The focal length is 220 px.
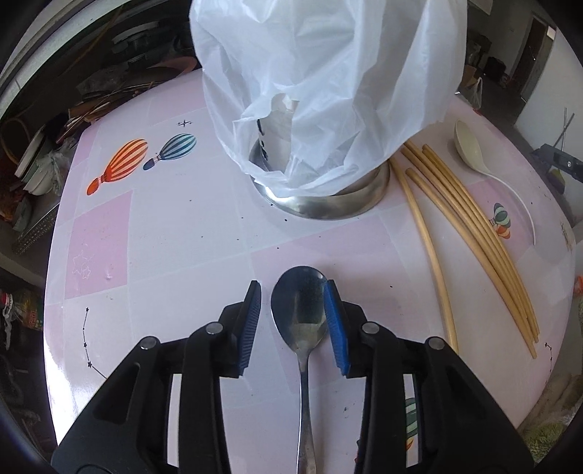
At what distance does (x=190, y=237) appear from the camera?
0.15 meters

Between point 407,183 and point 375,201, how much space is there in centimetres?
4.4

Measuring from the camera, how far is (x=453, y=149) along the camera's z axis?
7.88 inches

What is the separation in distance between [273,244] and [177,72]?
46.7cm

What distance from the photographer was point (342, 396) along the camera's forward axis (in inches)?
4.07

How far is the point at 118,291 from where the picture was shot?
0.13 metres

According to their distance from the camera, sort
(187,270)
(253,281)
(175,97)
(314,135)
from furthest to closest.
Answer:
(175,97) > (187,270) > (253,281) > (314,135)

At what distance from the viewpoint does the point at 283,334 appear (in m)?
0.12

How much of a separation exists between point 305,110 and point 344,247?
103 mm

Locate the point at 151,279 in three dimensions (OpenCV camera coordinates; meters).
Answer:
(-0.103, 0.035, 0.137)

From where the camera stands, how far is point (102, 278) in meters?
0.14

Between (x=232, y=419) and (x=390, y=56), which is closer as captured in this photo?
(x=390, y=56)

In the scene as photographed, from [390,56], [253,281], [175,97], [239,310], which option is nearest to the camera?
[390,56]

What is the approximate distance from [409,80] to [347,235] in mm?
114

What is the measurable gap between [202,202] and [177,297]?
0.08m

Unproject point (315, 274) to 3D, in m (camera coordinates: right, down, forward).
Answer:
(0.013, 0.025, 0.128)

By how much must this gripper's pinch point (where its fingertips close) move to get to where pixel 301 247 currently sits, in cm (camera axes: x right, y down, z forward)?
(0.6, -2.4, 1.8)

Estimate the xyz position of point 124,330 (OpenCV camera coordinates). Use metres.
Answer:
(-0.123, 0.072, 0.117)

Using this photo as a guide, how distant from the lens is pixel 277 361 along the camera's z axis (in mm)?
115

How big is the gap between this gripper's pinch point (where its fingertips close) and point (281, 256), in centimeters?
2.5

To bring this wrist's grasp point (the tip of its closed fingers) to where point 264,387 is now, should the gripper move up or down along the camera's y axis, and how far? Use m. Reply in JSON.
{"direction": "down", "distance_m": 0.056}

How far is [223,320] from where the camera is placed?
0.09m

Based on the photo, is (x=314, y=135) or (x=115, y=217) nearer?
(x=314, y=135)

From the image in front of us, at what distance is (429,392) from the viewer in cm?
4.8

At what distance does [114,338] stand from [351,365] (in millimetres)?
164

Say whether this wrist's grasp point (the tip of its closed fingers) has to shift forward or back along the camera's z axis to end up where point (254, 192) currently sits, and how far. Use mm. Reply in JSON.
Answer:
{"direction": "forward", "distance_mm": 39}

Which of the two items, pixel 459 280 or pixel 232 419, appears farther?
pixel 459 280
